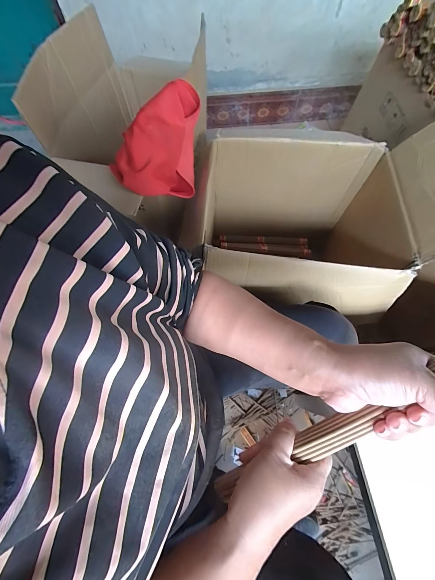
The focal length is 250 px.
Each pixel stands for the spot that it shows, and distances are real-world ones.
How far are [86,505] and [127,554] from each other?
0.131 feet

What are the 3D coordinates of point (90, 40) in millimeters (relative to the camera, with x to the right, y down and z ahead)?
(-357, -696, 719)

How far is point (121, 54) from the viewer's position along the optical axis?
0.883 metres

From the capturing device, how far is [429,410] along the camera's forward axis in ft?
0.629

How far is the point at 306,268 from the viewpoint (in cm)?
49.7

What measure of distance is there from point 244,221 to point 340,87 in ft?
2.682

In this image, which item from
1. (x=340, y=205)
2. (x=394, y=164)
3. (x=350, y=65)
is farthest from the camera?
(x=350, y=65)

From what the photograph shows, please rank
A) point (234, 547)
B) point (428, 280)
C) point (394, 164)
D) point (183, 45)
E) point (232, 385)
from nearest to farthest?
point (234, 547) < point (232, 385) < point (394, 164) < point (428, 280) < point (183, 45)

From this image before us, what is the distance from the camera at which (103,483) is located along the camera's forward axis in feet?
0.554

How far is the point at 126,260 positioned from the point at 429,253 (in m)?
0.550

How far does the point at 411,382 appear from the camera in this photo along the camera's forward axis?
0.626ft

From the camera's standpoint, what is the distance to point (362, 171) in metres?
0.671

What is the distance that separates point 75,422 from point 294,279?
443 mm

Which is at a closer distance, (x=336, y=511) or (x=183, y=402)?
(x=183, y=402)

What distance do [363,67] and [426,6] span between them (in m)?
0.522

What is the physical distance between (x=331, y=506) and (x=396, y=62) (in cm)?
123.5

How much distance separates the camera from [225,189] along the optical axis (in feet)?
2.491

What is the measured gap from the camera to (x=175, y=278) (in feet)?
0.880

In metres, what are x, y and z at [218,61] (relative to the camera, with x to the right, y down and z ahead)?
(0.002, -0.879, 1.001)

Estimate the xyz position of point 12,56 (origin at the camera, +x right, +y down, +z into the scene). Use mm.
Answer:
(-815, -927, 1018)

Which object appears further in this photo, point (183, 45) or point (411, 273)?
point (183, 45)

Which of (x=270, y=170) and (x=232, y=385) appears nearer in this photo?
(x=232, y=385)

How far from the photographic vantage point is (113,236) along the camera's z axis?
18.0 cm
